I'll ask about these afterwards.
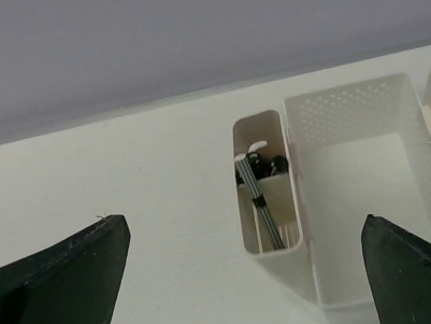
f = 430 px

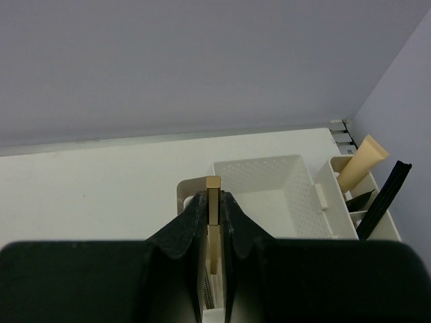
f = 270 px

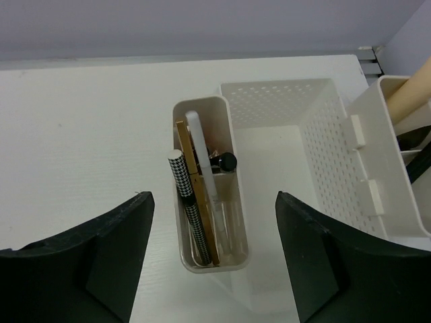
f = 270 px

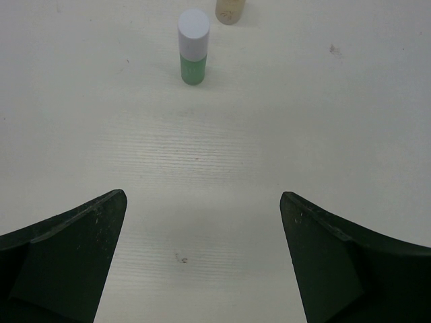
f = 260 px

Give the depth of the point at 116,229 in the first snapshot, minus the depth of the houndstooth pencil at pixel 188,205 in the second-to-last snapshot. -4.2 centimetres
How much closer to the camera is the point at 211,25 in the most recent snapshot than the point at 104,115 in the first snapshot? 24.3 centimetres
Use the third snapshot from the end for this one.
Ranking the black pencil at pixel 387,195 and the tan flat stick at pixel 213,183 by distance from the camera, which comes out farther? The black pencil
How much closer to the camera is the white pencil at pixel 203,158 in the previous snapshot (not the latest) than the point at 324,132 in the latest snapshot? 19.1 centimetres
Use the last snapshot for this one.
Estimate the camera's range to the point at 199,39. 23.9 centimetres
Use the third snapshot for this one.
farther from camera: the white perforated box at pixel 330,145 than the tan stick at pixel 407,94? Yes
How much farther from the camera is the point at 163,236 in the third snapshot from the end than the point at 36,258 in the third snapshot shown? 2.9 centimetres
